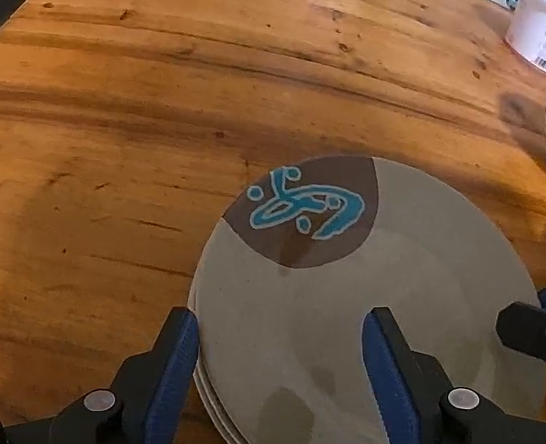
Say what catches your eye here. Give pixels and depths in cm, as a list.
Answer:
- wooden table [143, 94]: 23.5 cm
- stacked plates [349, 335]: 13.9 cm

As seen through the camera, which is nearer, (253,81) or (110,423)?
(110,423)

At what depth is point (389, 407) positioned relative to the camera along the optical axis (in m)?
0.09

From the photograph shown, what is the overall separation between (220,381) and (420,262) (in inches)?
3.78

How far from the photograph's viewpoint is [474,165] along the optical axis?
0.869 feet

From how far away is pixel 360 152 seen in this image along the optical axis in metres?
0.24

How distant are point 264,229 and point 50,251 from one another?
0.313 ft

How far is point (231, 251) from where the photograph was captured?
146 mm

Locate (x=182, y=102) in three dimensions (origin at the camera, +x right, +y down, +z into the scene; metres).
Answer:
(-0.053, -0.070, 0.237)

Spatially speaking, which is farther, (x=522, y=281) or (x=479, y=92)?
(x=479, y=92)

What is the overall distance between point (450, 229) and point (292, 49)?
0.19 m

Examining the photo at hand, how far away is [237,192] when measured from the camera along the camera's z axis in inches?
8.14

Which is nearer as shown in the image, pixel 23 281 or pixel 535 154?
pixel 23 281

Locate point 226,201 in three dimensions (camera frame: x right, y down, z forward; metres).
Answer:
(-0.022, -0.010, 0.202)

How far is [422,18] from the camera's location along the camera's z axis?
406mm

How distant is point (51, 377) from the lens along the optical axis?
13.7 centimetres

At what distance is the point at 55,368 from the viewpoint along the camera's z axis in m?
0.14

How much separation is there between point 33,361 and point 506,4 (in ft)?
2.76
